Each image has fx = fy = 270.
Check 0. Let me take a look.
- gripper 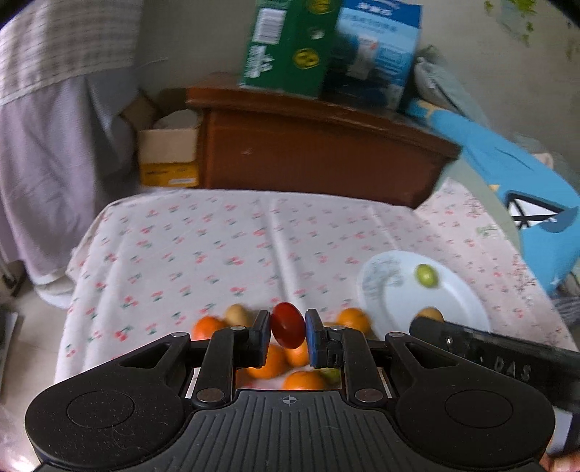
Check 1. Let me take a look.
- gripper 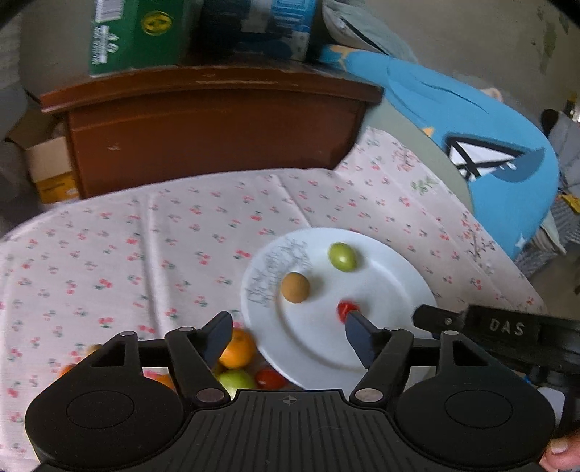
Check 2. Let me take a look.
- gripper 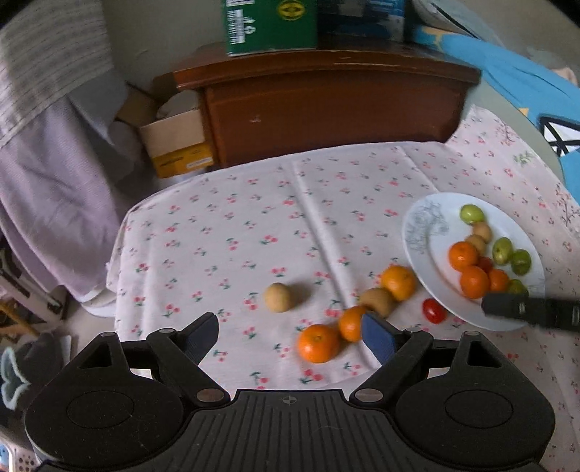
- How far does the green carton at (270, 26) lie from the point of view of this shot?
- It's 24.5 cm away.
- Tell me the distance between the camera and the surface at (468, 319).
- It's 20.9 cm away.
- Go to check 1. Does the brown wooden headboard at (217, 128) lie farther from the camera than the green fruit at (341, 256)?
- yes
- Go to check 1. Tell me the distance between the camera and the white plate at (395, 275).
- The camera is 29.8 cm from the white plate at (395, 275).
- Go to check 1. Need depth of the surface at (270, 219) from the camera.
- Roughly 34.0 cm from the viewpoint.
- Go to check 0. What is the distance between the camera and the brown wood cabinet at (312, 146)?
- The brown wood cabinet at (312, 146) sits about 40.8 cm away.
